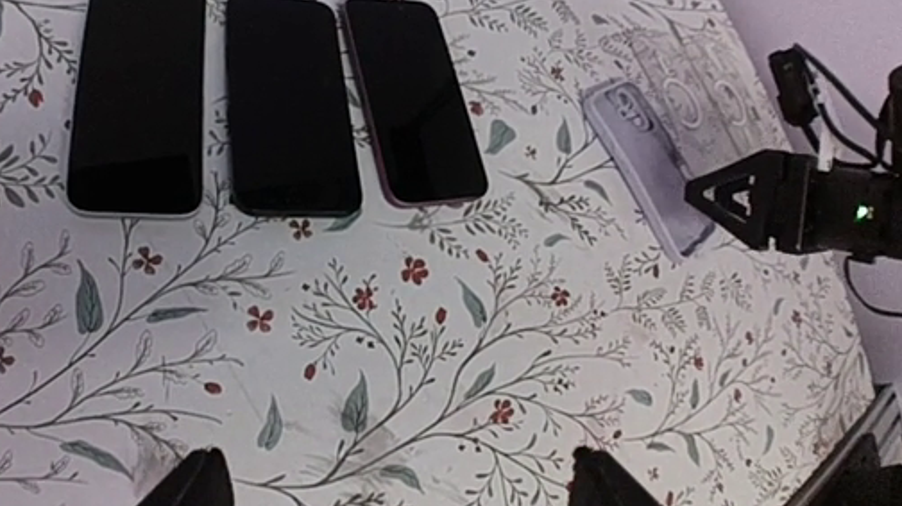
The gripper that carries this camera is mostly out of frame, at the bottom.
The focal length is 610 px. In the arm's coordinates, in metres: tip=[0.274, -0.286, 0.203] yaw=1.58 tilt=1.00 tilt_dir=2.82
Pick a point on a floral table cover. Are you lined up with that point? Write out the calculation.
Floral table cover: pixel (396, 371)
Spot straight below the gripper: (206, 462)
Gap right in the picture ≈ 0.095 m
Gap up in the picture ≈ 0.053 m
Picture right, in the arm's axes = (cos(yaw), sin(yaw)) = (cos(1.58), sin(1.58)) = (-0.009, 1.000)
Picture up, in the arm's axes = (-sin(yaw), cos(yaw)) = (-1.000, -0.009)
Move = gap right · picture right + gap up · picture up = 0.095 · (-0.009, 1.000) + 0.053 · (-1.000, -0.009) = (-0.054, 0.095) m
Target = tip + move = (0.274, -0.286) + (-0.054, 0.095) = (0.220, -0.191) m
Length of the move = √((-0.054)² + 0.095²) = 0.109 m
Lined up (within 0.02 m)? 0.109 ≥ 0.02, so no
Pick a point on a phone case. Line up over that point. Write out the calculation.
Phone case: pixel (623, 118)
Spot straight below the gripper: (206, 462)
Gap right in the picture ≈ 0.299 m
Gap up in the picture ≈ 0.264 m
Picture right, in the arm's axes = (cos(yaw), sin(yaw)) = (cos(1.58), sin(1.58)) = (-0.009, 1.000)
Picture up, in the arm's axes = (-sin(yaw), cos(yaw)) = (-1.000, -0.009)
Move = gap right · picture right + gap up · picture up = 0.299 · (-0.009, 1.000) + 0.264 · (-1.000, -0.009) = (-0.267, 0.297) m
Target = tip + move = (0.274, -0.286) + (-0.267, 0.297) = (0.007, 0.011) m
Length of the move = √((-0.267)² + 0.297²) = 0.399 m
Lined up to begin with (within 0.02 m)? 0.399 ≥ 0.02, so no
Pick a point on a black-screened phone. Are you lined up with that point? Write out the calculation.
Black-screened phone: pixel (289, 118)
Spot straight below the gripper: (206, 462)
Gap right in the picture ≈ 0.025 m
Gap up in the picture ≈ 0.184 m
Picture right, in the arm's axes = (cos(yaw), sin(yaw)) = (cos(1.58), sin(1.58)) = (-0.009, 1.000)
Picture up, in the arm's axes = (-sin(yaw), cos(yaw)) = (-1.000, -0.009)
Move = gap right · picture right + gap up · picture up = 0.025 · (-0.009, 1.000) + 0.184 · (-1.000, -0.009) = (-0.184, 0.023) m
Target = tip + move = (0.274, -0.286) + (-0.184, 0.023) = (0.090, -0.263) m
Length of the move = √((-0.184)² + 0.023²) = 0.185 m
Lined up (within 0.02 m)? 0.185 ≥ 0.02, so no
